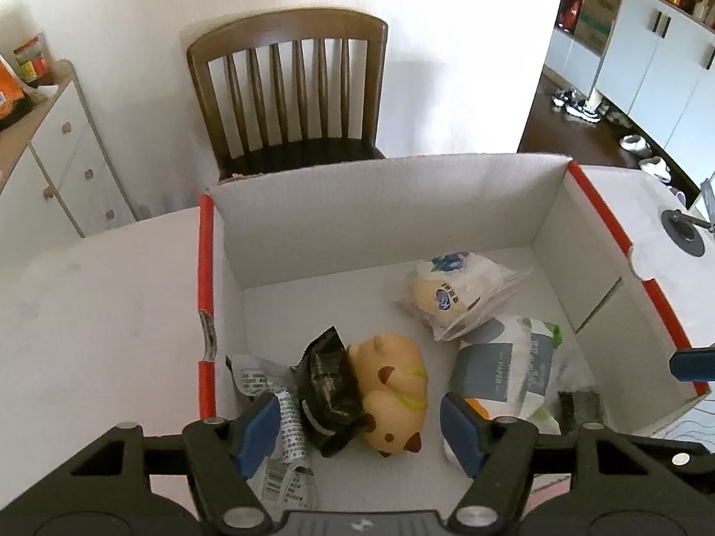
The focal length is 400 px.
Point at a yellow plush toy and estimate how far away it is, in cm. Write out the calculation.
Location: (386, 363)
Opposite edges: (381, 334), (405, 449)
Size in pixels = √((405 − 381)² + (449 − 334)²) = 117 px
True size ≈ 7.2 cm
Distance from the camera = focal length × true size / size in pixels = 400 × 7.2 / 117 = 24.6 cm
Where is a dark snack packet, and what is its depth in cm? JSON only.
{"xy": [333, 415], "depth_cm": 22.0}
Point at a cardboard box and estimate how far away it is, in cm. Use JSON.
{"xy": [598, 11], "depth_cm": 155.2}
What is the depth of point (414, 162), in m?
0.251
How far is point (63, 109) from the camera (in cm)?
58.4
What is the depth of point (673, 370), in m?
0.175
